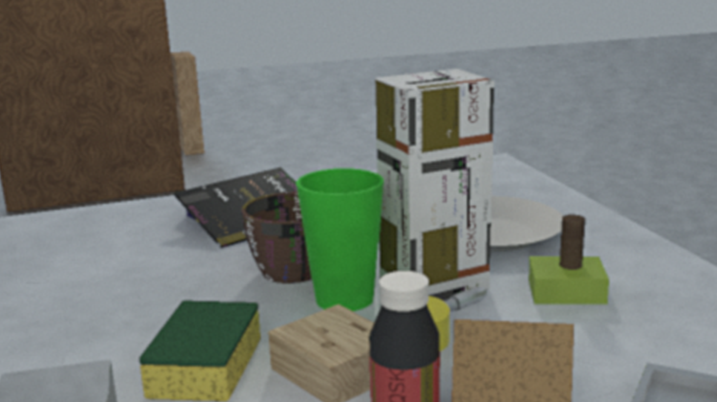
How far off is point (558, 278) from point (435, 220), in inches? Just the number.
5
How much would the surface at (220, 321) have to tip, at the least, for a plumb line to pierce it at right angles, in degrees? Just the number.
0
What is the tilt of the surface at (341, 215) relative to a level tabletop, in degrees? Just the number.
84
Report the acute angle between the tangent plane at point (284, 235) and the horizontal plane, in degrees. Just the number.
86
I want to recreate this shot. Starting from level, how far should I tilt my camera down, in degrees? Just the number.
19
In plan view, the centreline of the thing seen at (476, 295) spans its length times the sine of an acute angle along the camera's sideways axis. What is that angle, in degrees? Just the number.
53
